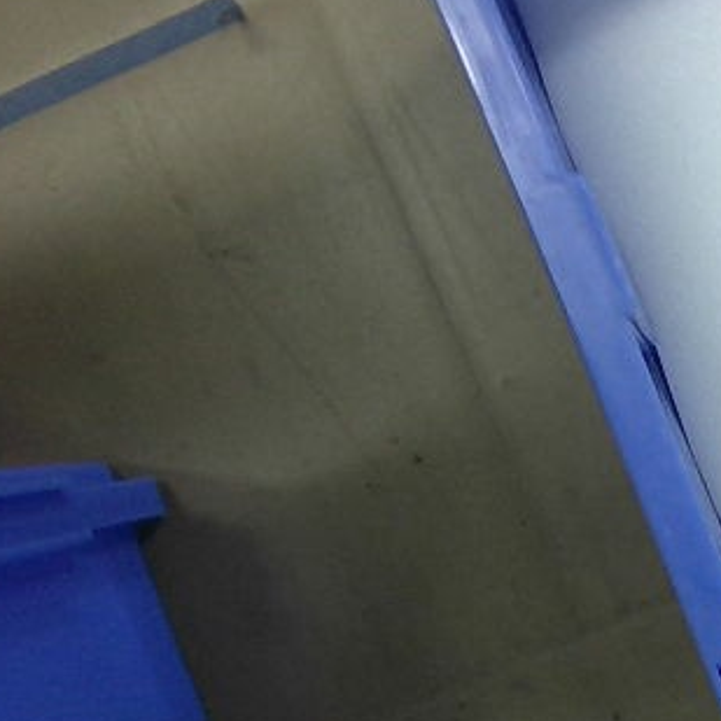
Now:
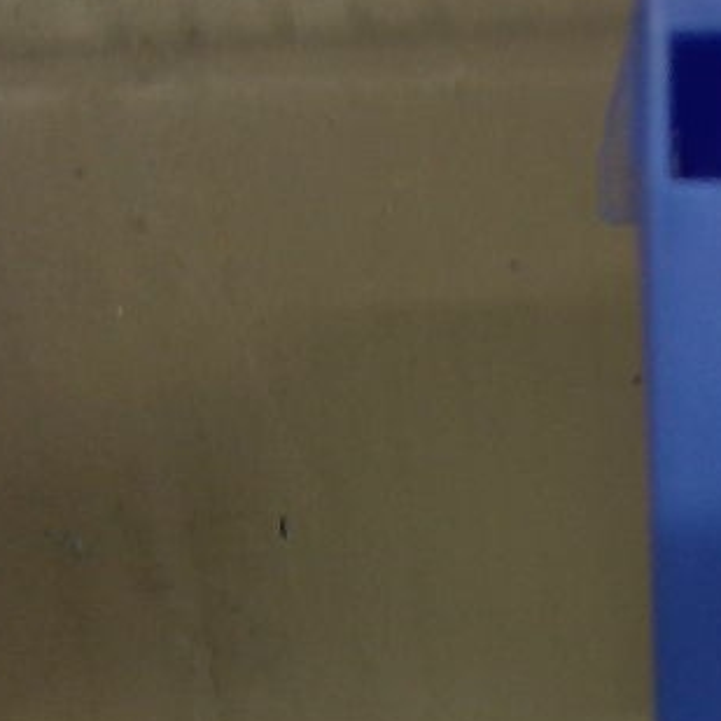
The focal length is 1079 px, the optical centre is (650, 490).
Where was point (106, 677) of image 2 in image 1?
out of view
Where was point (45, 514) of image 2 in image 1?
out of view
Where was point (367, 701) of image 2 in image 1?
out of view
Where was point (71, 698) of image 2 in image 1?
out of view
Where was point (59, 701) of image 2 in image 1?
out of view
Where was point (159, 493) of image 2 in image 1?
out of view
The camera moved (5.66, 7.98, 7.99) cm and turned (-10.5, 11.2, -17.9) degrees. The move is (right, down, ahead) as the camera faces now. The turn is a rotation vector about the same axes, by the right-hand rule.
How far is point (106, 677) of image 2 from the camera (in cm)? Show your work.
In image 1: out of view, so can't triangulate
Depth ~ 32.5 cm
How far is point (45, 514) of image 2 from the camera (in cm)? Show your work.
In image 1: out of view, so can't triangulate
Depth ~ 30.9 cm
